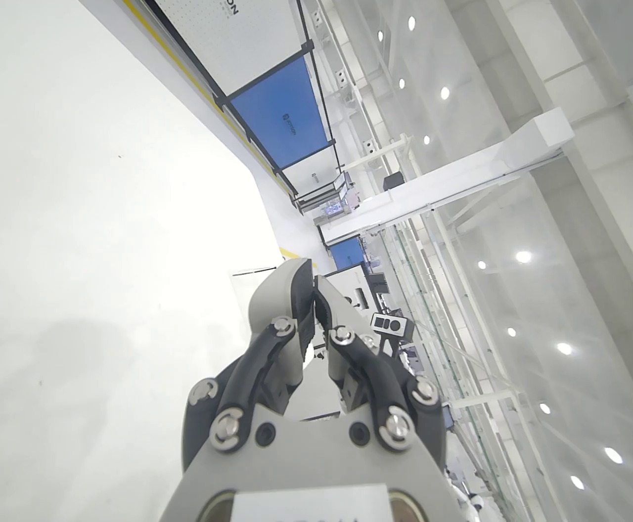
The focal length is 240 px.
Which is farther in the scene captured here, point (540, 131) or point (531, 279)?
point (531, 279)

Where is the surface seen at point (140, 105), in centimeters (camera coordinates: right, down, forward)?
(-23.5, -23.3, 29.9)

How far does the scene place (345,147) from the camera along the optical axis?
486.6 centimetres

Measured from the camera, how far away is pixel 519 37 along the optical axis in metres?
2.205

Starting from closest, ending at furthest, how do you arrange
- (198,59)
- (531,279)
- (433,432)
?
(433,432)
(198,59)
(531,279)

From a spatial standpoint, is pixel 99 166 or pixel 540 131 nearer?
pixel 99 166

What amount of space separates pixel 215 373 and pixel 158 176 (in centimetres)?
26.7

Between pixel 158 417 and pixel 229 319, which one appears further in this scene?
pixel 229 319

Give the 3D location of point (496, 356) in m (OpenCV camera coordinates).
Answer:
(3.498, 1.539, 4.205)

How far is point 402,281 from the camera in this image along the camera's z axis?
5083mm

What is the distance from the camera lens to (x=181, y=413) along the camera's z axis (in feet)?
0.704

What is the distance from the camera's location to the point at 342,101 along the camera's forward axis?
4851 mm

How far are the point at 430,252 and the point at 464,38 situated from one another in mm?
3444

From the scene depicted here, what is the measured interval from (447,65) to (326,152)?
2.388 m

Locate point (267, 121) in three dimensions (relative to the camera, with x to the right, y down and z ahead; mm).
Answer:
(-472, -1615, 2324)

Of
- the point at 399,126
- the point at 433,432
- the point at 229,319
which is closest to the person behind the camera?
the point at 433,432

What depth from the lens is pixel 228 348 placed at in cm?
31.0

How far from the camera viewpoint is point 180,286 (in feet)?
0.879

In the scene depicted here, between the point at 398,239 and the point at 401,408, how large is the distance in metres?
5.464

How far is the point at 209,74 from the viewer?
173.2cm

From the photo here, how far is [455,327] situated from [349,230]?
3.127m

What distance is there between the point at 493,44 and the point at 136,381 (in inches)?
177.92

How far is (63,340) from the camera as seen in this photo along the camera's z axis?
0.152 metres
